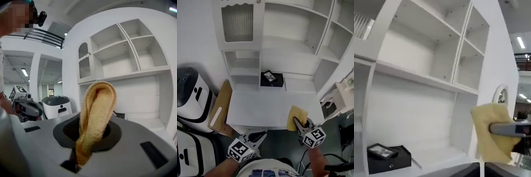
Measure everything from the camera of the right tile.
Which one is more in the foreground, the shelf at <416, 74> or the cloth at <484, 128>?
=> Going with the cloth.
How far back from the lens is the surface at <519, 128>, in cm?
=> It's about 19.4 cm away.
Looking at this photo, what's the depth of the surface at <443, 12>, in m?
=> That's 0.917 m.
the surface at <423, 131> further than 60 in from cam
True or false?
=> False
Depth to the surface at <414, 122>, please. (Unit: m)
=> About 0.819 m.
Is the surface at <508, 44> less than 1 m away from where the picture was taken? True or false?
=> False
